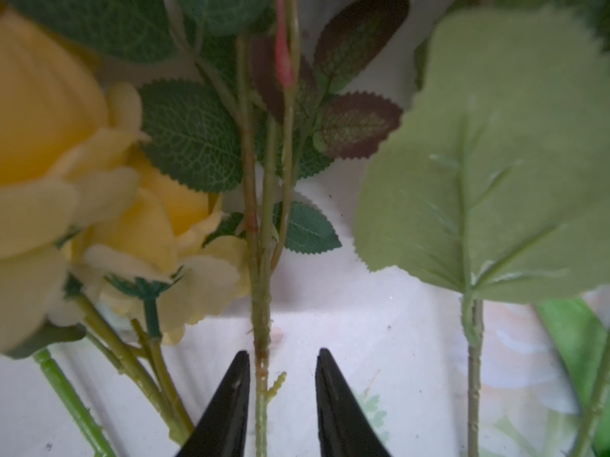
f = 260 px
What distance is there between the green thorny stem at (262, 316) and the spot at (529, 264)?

approx. 8.0 centimetres

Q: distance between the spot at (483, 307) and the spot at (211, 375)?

approx. 12.5 centimetres

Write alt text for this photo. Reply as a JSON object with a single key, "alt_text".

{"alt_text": "Close-up of yellow flowers, leaves and stems against a pale surface, with two dark gripper fingers at the bottom edge."}

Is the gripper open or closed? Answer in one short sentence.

The gripper is open, with a gap between its two dark fingers.

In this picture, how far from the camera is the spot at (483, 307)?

approx. 12.1 centimetres

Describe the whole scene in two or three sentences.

Pale yellow flowers fill the left side, with several stems running down through the picture and dark green and reddish leaves near the top middle. A large light green leaf on a stem is on the right, and the background is a pale surface with some faint green and pinkish patches. Two dark gripper fingers reach in from the bottom edge.

